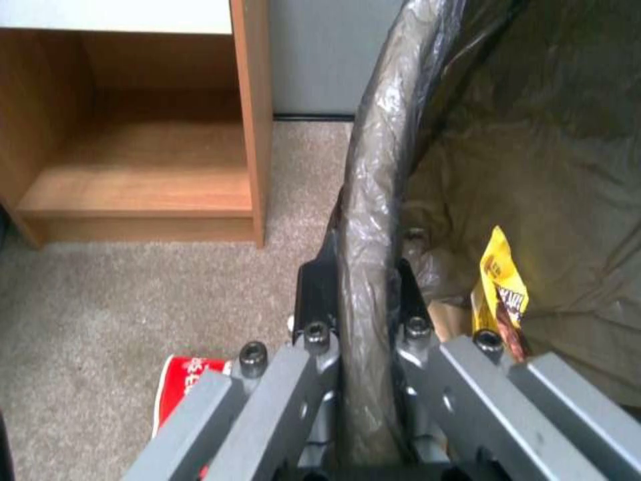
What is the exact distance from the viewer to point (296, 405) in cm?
8.2

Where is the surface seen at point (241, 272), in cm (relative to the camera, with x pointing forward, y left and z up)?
(53.8, 13.0, -3.3)

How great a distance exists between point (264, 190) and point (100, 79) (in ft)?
1.47

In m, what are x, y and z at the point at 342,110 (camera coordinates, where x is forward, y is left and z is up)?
(0.766, -0.047, 0.233)

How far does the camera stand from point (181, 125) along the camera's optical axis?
0.64 meters

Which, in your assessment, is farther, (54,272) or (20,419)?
(54,272)

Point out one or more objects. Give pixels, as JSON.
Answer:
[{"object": "yellow wrapper", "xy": [502, 277]}, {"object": "red cup", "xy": [183, 387]}]

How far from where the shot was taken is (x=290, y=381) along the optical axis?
8.2 centimetres

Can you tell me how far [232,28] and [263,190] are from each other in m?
0.23

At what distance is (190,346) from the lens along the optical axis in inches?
18.61

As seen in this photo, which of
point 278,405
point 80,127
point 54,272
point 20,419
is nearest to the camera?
point 278,405

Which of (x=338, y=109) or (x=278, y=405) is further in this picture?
(x=338, y=109)

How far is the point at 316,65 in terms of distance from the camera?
27.54 inches

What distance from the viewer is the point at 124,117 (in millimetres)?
651

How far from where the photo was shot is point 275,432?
0.235 feet

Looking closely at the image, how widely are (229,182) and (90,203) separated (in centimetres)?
21.5

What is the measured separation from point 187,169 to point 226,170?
6.7 centimetres

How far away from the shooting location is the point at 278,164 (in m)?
0.69
